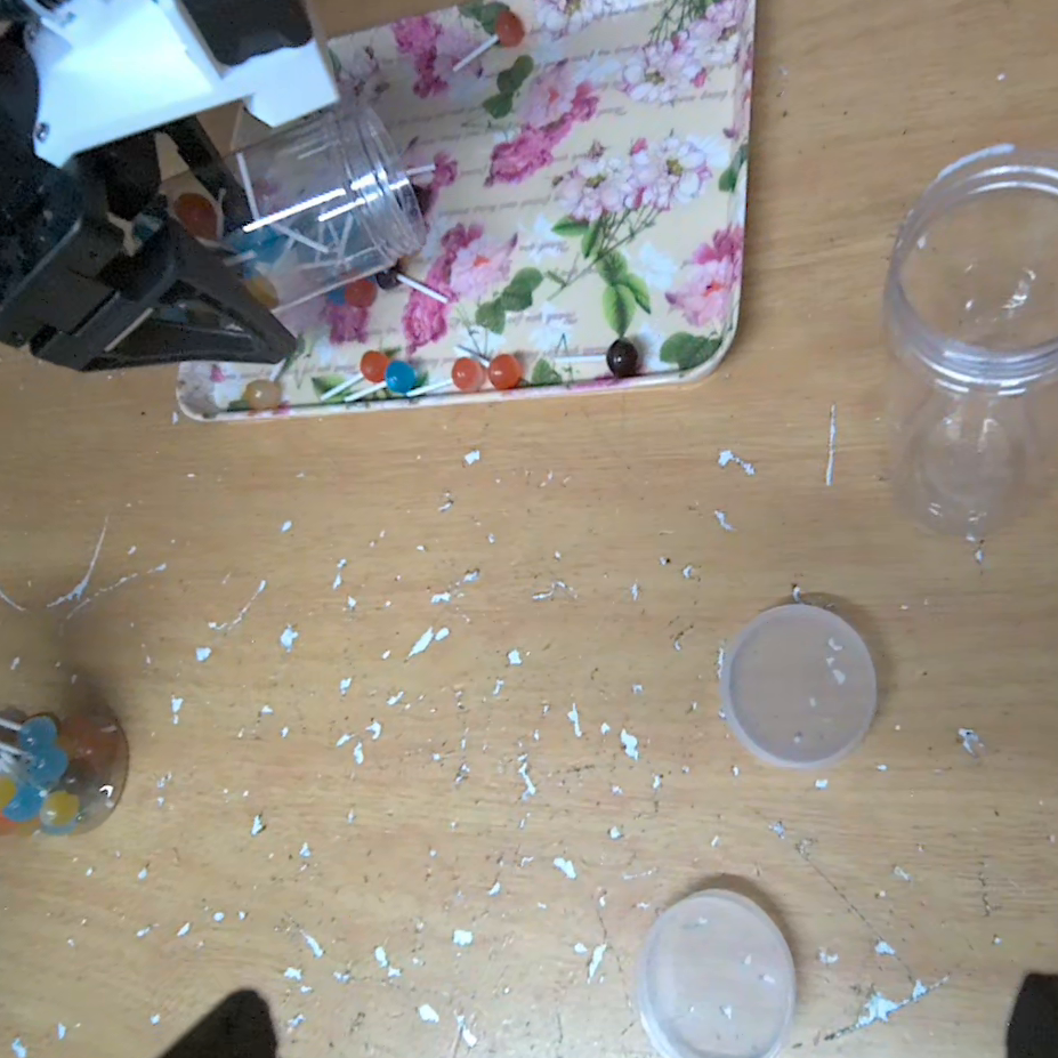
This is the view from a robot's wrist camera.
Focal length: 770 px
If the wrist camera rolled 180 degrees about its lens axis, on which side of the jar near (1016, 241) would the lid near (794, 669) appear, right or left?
right
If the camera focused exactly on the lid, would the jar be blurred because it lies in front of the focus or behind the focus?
in front of the focus
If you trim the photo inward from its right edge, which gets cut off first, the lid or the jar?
the jar
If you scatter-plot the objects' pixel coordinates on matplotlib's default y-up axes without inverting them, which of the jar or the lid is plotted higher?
the lid
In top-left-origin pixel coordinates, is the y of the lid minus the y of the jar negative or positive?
positive
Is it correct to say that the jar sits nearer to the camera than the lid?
yes
